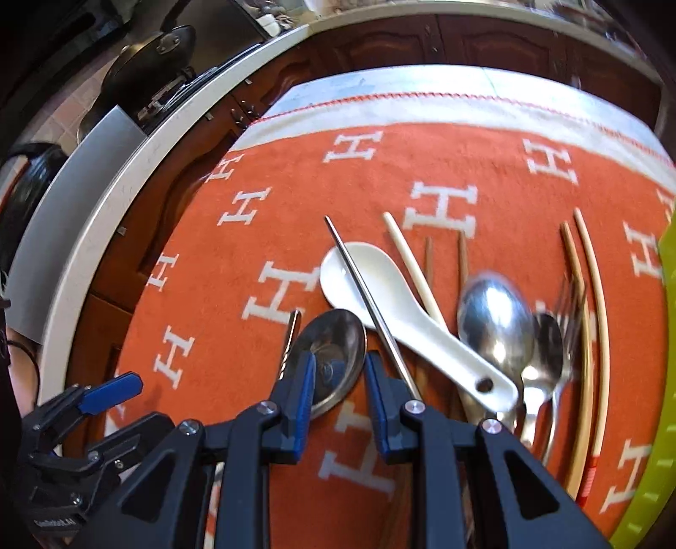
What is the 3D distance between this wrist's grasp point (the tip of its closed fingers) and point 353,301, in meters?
0.032

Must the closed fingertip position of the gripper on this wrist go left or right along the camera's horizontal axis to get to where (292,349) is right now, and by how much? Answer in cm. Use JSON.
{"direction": "left", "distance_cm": 2.7}

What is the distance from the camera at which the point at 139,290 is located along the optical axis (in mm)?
296

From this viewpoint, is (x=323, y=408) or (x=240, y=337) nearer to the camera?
(x=323, y=408)

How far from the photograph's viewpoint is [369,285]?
133 mm

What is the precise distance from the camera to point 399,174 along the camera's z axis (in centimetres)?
17.5

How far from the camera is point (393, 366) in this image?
12.2 cm

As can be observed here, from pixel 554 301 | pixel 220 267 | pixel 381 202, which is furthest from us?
pixel 220 267

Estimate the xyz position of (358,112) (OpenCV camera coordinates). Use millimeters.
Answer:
(21, -196, 235)

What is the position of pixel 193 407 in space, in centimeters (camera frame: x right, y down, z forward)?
(-10.6, 8.5, 15.3)

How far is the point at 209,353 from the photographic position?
0.546ft

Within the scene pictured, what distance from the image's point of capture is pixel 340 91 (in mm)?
287

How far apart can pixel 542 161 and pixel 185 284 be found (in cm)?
32.5

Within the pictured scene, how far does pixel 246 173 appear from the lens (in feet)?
0.825

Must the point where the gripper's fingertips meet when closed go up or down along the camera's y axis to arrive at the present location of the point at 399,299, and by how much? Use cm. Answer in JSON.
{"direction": "up", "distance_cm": 3.2}

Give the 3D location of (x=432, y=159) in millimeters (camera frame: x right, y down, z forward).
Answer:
(72, -101, 171)

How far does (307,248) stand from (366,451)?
13.0 centimetres

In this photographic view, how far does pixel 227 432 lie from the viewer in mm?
69

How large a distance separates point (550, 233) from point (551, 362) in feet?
0.267

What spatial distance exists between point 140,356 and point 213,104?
403 mm

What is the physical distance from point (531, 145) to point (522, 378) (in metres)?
0.189

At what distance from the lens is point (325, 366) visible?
126 millimetres

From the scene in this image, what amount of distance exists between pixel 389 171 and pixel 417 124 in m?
0.074

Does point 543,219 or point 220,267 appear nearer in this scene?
point 543,219

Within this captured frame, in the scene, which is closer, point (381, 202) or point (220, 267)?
point (381, 202)

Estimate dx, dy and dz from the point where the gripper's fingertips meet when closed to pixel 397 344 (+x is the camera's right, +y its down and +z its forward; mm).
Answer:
(26, -12, -14)

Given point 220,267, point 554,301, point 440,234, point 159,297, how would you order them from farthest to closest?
point 159,297 → point 220,267 → point 440,234 → point 554,301
